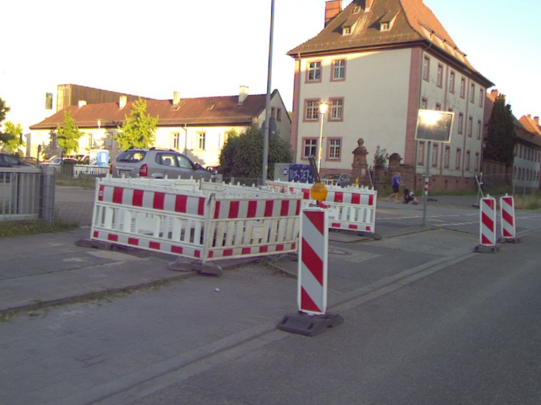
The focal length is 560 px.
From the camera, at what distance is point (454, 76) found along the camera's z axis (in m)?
53.5

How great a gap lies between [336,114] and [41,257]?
47.1m

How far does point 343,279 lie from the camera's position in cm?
846

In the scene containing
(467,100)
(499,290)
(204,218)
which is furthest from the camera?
(467,100)

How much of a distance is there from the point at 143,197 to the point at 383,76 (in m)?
41.5

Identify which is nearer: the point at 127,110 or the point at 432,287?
the point at 432,287

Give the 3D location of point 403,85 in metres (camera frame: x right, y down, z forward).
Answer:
(10.15, -8.89, 46.50)

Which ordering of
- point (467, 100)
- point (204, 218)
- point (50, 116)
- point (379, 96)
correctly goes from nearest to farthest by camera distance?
point (204, 218) → point (379, 96) → point (467, 100) → point (50, 116)

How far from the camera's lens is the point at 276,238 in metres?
9.06

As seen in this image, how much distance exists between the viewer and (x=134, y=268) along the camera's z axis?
748 centimetres

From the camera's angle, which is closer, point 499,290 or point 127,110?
point 499,290

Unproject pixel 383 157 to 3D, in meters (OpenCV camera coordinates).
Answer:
(7.77, -3.09, 41.85)

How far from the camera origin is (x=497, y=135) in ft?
255

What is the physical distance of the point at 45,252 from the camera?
25.9 ft

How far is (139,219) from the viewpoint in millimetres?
8519

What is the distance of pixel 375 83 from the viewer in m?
47.6

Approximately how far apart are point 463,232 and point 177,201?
11.3 meters

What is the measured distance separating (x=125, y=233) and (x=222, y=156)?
13.0 m

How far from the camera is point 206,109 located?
192 ft

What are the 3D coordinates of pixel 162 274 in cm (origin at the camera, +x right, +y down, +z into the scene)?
(-146, 93, 741)

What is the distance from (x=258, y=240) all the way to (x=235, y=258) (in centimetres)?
47

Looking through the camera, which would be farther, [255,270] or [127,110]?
[127,110]

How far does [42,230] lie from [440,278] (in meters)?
6.76
